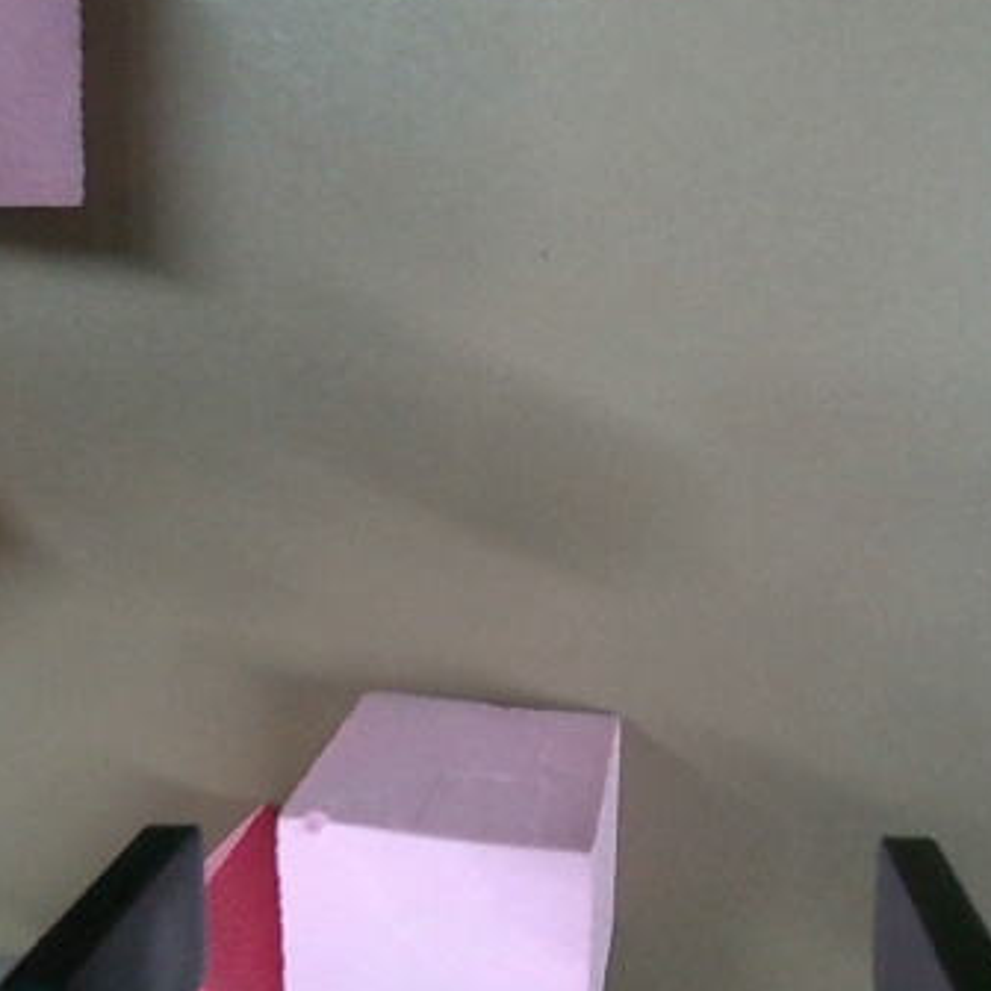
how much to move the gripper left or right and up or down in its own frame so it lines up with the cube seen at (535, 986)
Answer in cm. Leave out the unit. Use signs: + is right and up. (-0.5, -4.6)
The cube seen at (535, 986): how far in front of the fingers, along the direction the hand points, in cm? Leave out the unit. 5.7
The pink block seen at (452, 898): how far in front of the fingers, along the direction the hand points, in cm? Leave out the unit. 5.6
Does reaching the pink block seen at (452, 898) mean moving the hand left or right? left
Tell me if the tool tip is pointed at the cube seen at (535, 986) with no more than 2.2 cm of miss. no
